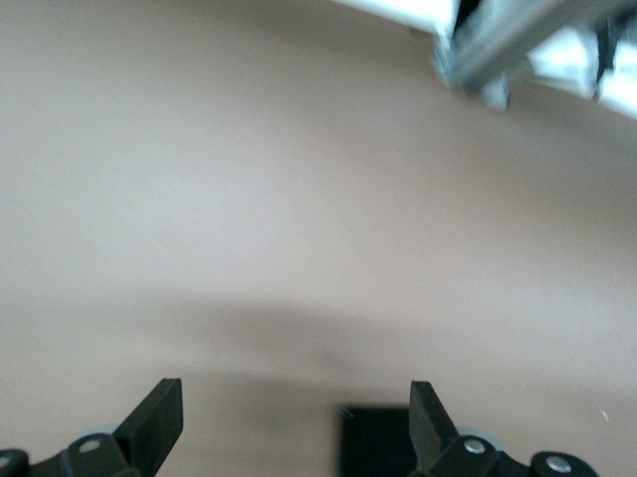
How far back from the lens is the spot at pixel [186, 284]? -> 30.2 cm
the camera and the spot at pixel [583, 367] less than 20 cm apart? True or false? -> false
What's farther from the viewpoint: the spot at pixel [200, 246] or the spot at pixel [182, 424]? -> the spot at pixel [200, 246]
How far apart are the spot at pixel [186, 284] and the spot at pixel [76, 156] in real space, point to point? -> 12.8 cm
